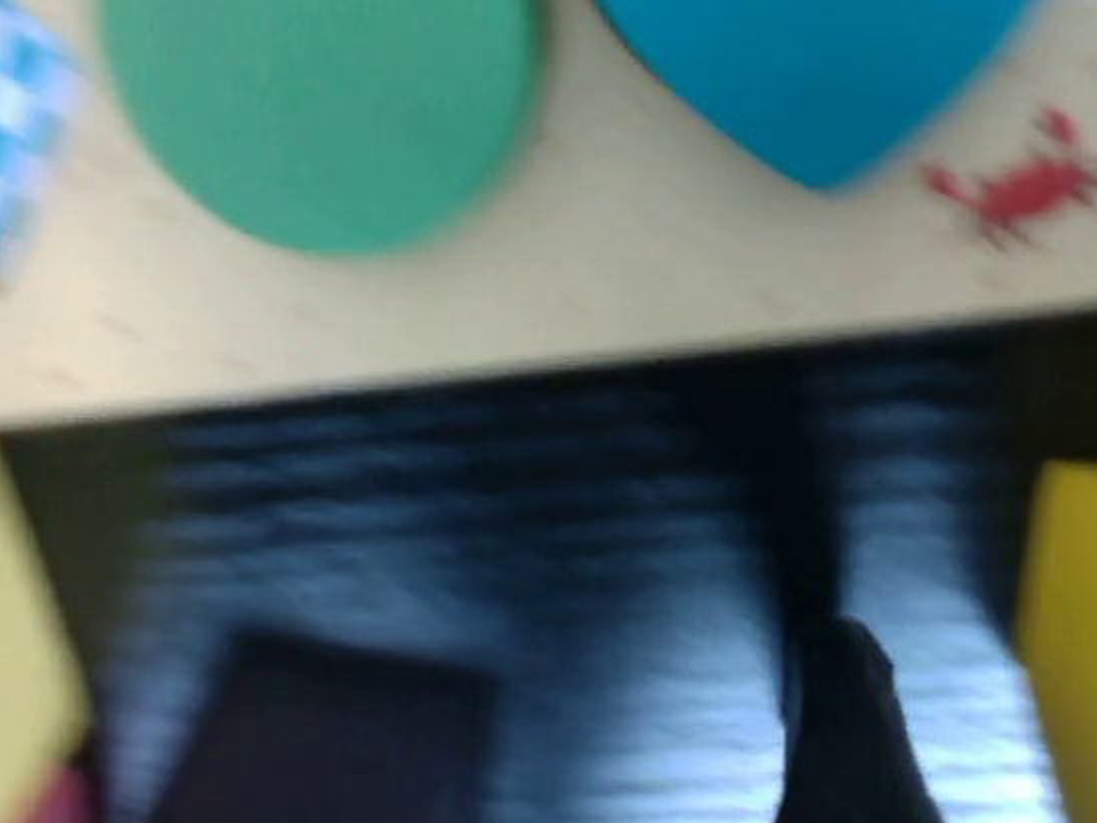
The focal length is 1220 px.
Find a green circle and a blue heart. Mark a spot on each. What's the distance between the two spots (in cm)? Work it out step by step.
Green circle: at (325, 63), depth ~ 9.3 cm
Blue heart: at (815, 25), depth ~ 8.8 cm
Offset in the image plane ~ 3.6 cm
Depth offset = 9.3 - 8.8 = 0.5 cm
Total distance = sqrt(offset in the image plane**2 + depth offset**2) = sqrt(3.6**2 + 0.5**2) = 3.6 cm
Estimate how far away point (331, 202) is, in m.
0.10
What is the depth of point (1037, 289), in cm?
10.1
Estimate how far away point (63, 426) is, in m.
0.12
